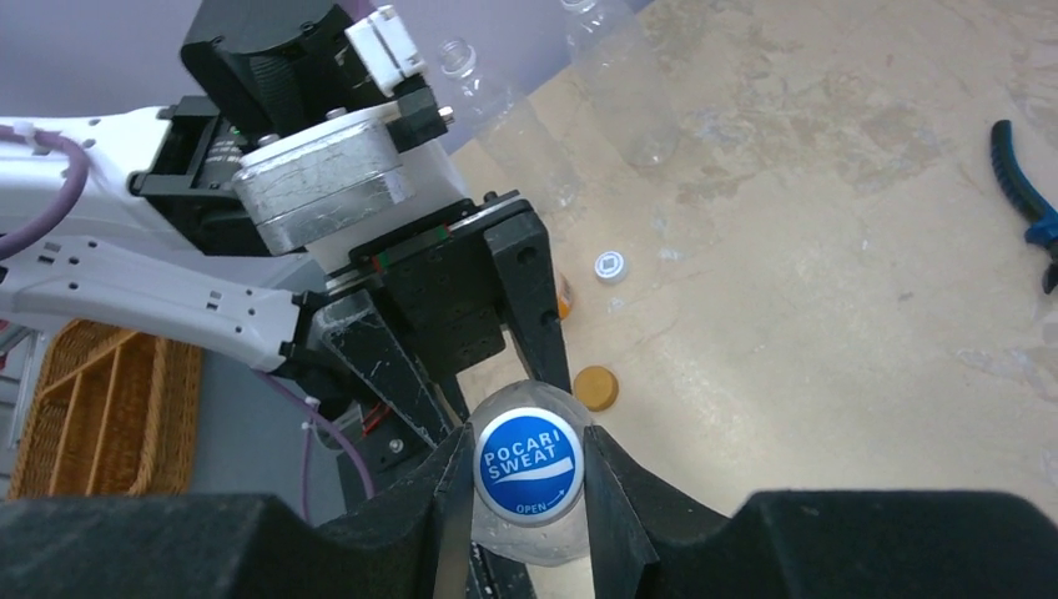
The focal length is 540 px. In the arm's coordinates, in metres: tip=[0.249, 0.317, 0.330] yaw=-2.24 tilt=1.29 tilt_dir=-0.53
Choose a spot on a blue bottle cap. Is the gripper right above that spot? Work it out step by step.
Blue bottle cap: pixel (527, 454)
Where the gripper would land: (723, 547)
Offset right in the image ≈ 0.009 m, ignoring height (the point only appears left of the landing spot because of the viewpoint)
Offset up in the image ≈ -0.010 m, ignoring height (the point only appears above the landing spot because of the viewpoint)
Image right, in the arm's axes = (cos(yaw), sin(yaw)) = (cos(-2.24), sin(-2.24)) = (-0.620, -0.784)
Image up, in the arm's axes = (-sin(yaw), cos(yaw)) = (0.784, -0.620)
Move = offset right × image right + offset up × image up = 0.009 × (-0.620, -0.784) + (-0.010) × (0.784, -0.620) = (-0.013, -0.001) m
Target = tip + move = (0.249, 0.317) + (-0.013, -0.001) = (0.236, 0.316) m
Length of the move = √((-0.013)² + (-0.001)²) = 0.013 m
Lined up (within 0.02 m)? 0.013 < 0.02, so yes
